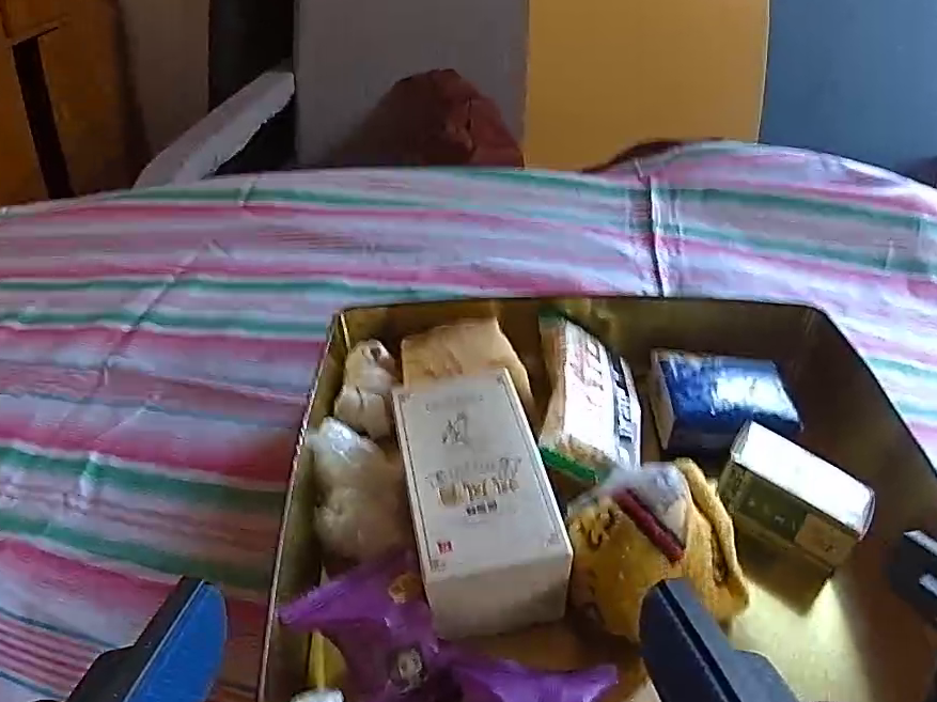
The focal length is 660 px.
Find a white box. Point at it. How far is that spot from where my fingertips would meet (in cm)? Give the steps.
Where the fingertips would meet: pixel (429, 576), depth ≈ 13.1 cm
White box: pixel (484, 509), depth ≈ 23.2 cm
Forward = object depth - fingertip depth = 23.2 - 13.1 = 10.1 cm
Right of the fingertips ≈ 1.9 cm
Down from the fingertips ≈ 0.2 cm
Total distance = √(forward² + right² + down²) = √(10.1² + 1.9² + 0.2²) = 10.3 cm
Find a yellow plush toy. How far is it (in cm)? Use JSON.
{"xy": [656, 524], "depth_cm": 21.8}
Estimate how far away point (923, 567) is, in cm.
13.7
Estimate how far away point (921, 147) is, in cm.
82.3
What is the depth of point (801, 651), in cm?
23.2
